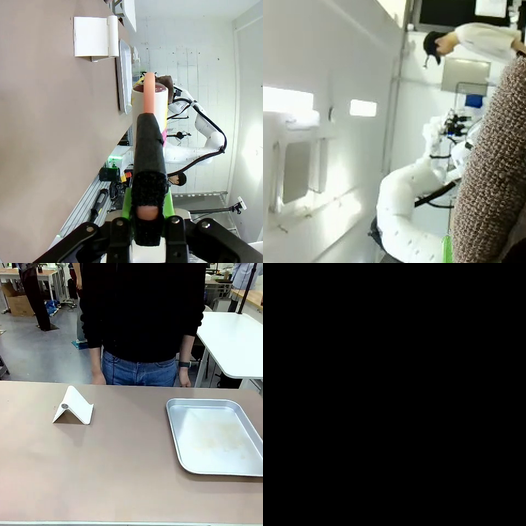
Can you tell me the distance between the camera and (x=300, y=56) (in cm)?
312.6

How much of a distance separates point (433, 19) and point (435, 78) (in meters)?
0.875

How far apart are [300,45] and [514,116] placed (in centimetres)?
319.0

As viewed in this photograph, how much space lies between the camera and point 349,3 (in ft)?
12.956

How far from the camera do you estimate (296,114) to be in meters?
3.169

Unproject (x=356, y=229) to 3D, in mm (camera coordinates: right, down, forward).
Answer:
(-480, 1178, 4659)

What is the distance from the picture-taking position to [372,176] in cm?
517.9

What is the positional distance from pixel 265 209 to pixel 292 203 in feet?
1.348

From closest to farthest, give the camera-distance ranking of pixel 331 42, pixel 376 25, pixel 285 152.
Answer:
pixel 285 152, pixel 331 42, pixel 376 25

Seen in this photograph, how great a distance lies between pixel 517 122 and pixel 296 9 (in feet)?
10.290

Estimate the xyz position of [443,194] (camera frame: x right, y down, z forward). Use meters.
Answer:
(0.157, 0.205, 1.263)

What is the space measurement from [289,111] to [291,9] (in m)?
0.799

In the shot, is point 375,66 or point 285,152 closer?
point 285,152

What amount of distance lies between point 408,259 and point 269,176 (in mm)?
2058

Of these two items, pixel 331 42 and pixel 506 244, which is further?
pixel 331 42

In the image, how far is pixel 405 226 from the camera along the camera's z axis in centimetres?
109.4

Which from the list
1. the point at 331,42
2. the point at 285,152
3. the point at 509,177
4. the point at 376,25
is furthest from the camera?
the point at 376,25

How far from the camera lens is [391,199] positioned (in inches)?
45.71

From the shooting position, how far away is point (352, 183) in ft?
14.778

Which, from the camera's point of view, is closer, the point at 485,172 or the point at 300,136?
the point at 485,172

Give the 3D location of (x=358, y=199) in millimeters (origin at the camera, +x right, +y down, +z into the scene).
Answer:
(-448, 820, 4728)

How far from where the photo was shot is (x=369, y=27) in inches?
179.65

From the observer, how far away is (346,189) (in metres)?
4.385
